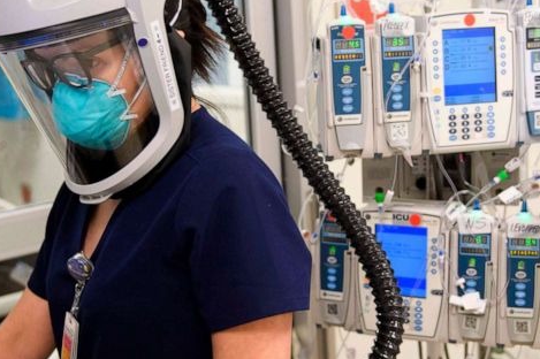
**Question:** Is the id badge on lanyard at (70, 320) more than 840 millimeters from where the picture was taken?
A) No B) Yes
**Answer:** B)

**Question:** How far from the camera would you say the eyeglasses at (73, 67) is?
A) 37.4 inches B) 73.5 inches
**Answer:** B)

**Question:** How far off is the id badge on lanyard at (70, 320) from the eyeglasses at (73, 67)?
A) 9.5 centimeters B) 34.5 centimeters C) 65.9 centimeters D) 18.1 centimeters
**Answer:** B)

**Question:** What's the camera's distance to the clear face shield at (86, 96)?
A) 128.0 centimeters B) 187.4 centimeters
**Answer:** B)

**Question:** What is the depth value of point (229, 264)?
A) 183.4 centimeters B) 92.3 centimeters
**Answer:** A)

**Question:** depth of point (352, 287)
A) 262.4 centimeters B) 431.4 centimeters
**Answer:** A)

